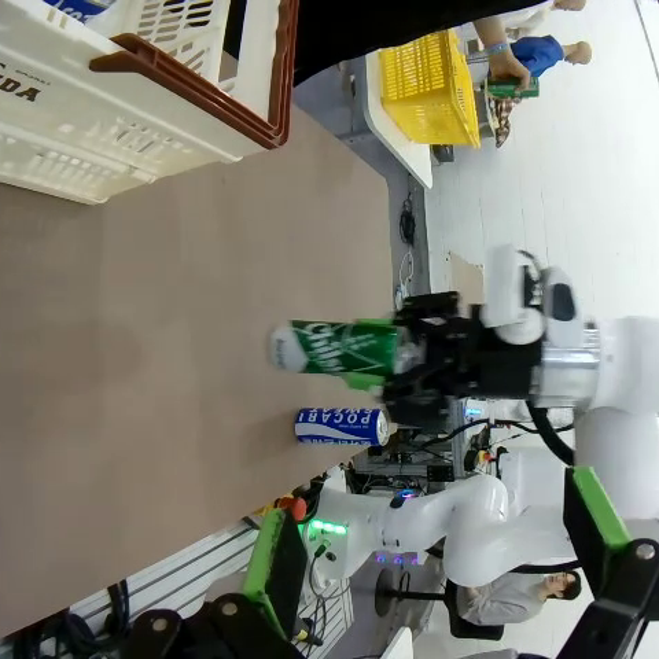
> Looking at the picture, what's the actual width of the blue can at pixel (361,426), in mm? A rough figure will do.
51
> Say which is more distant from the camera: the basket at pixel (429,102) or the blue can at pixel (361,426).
basket
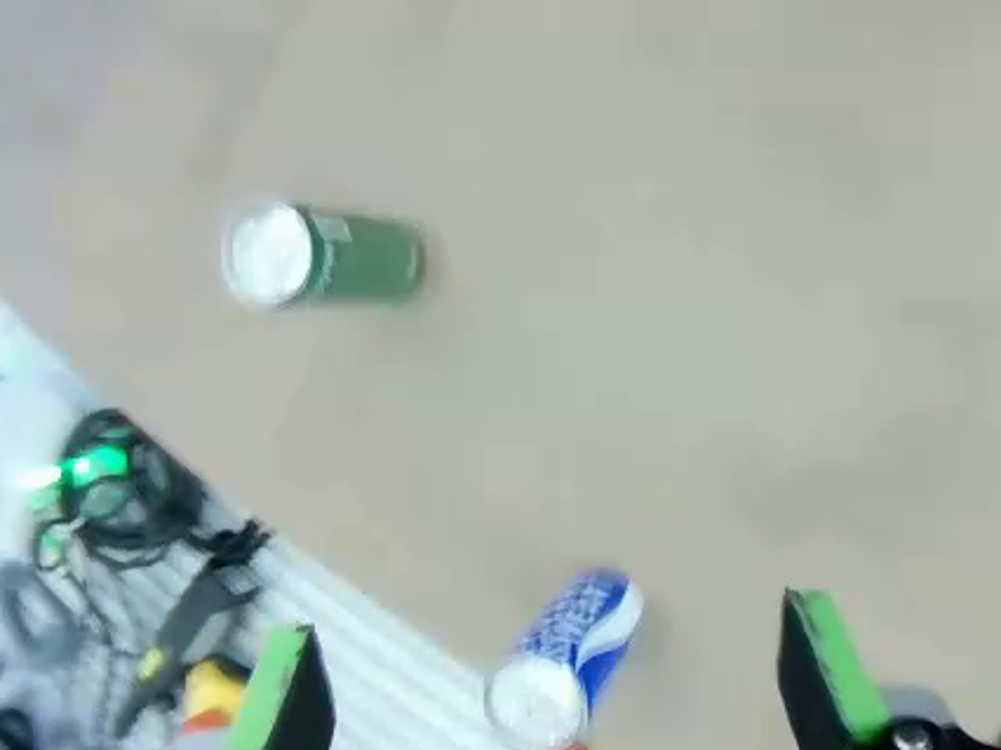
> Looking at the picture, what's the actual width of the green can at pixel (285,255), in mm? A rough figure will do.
43
